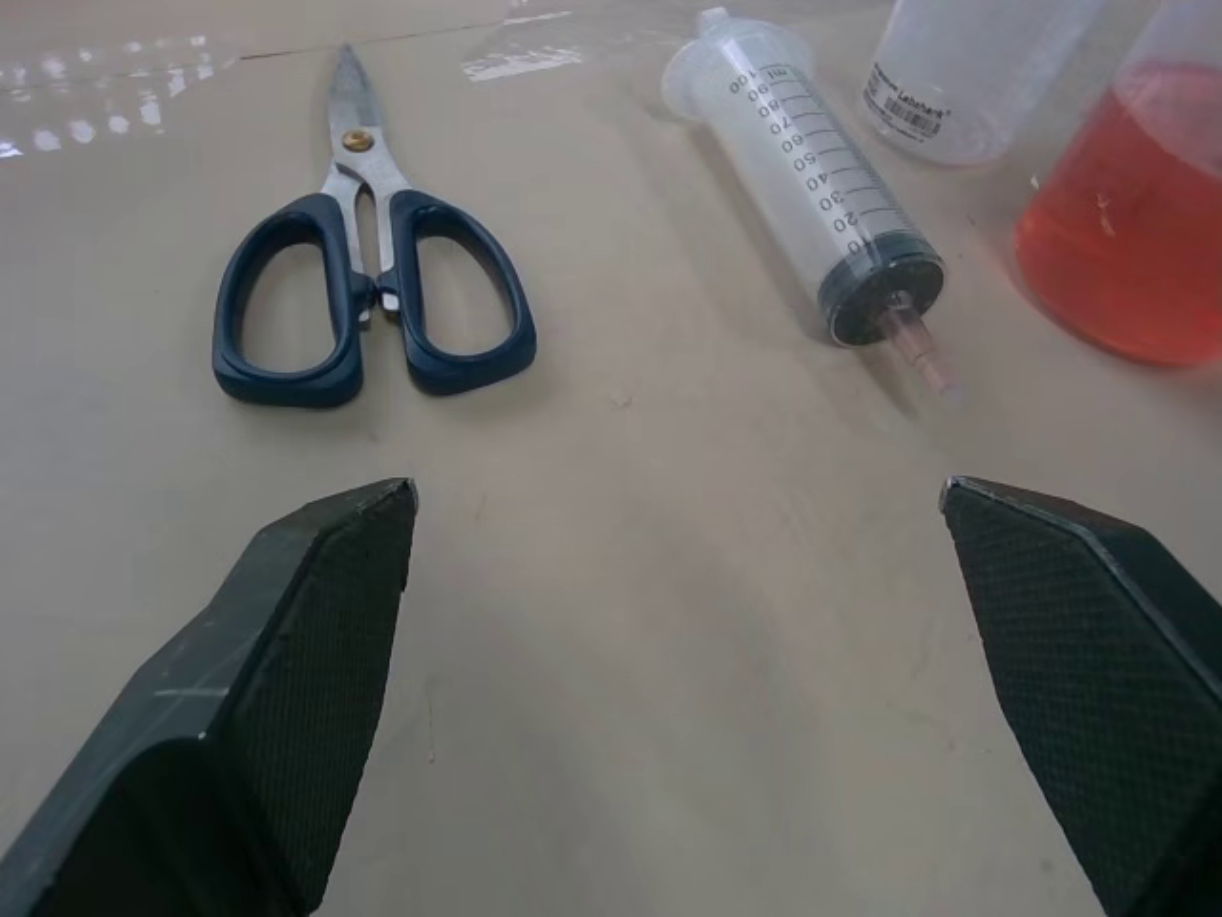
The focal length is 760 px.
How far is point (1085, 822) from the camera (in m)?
0.069
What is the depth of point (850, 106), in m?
0.299
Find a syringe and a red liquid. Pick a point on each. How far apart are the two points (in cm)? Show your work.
Syringe: at (871, 272), depth ≈ 20.3 cm
Red liquid: at (1117, 239), depth ≈ 21.9 cm
Difference in the image plane ≈ 8.0 cm
Depth difference = 21.9 − 20.3 = 1.6 cm
Total distance = √(difference in the image plane² + depth difference²) = √(8.0² + 1.6²) = 8.2 cm
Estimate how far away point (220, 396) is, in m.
0.183
